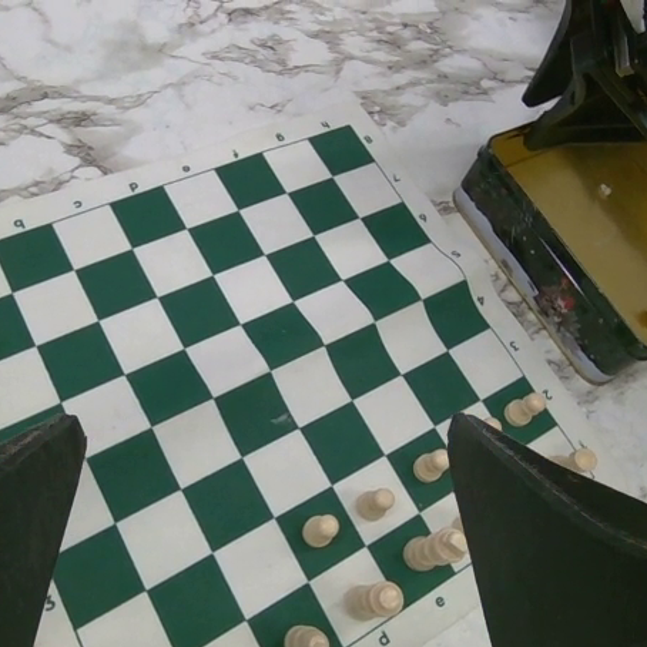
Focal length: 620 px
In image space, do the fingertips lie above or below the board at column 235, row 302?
Below.
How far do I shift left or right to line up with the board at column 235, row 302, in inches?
Left by 1in.
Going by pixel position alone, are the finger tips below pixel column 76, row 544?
No.
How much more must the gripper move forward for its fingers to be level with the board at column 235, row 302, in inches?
Approximately 7in.
